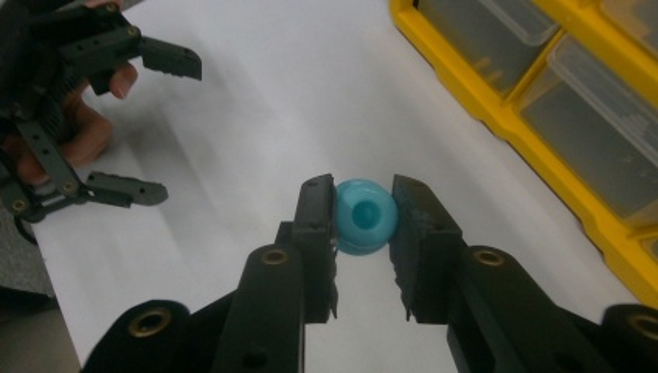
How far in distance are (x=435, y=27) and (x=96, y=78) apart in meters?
0.262

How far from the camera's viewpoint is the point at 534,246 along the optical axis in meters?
0.248

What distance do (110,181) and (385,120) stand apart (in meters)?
0.206

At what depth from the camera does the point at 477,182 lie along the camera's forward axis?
266 mm

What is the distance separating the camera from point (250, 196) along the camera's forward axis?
0.279 m

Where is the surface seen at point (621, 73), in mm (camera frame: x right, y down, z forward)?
(145, -56, 165)

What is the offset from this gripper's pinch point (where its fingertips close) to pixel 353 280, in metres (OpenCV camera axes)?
(0.010, 0.062, 0.140)

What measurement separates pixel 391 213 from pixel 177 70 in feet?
0.706

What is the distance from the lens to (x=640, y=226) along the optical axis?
211mm

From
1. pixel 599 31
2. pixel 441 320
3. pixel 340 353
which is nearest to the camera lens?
pixel 441 320

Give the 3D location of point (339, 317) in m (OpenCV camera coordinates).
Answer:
(0.008, 0.095, 0.246)

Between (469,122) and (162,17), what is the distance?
1.049 feet

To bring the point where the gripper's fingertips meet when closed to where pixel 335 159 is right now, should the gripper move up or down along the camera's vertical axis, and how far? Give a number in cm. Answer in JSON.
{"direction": "up", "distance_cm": 3.1}

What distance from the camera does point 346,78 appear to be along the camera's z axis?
0.304m

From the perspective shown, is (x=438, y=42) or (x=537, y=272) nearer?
(x=537, y=272)

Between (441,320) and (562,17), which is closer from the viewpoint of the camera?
(441,320)

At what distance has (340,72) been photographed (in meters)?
0.306

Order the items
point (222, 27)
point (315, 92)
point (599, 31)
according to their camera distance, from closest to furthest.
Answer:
1. point (599, 31)
2. point (315, 92)
3. point (222, 27)

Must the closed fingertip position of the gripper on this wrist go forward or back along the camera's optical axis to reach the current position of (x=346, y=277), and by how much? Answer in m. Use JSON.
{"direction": "forward", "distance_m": 0.141}

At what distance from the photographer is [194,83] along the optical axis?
0.318 m

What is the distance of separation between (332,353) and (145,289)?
0.506 ft

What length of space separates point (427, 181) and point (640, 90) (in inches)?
5.34

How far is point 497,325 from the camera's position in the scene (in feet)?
0.171

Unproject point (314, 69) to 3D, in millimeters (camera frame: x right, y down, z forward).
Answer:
(-12, -108, 310)

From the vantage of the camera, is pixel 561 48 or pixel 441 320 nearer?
pixel 441 320

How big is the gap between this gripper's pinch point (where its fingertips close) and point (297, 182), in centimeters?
17.1

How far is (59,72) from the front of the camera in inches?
7.84
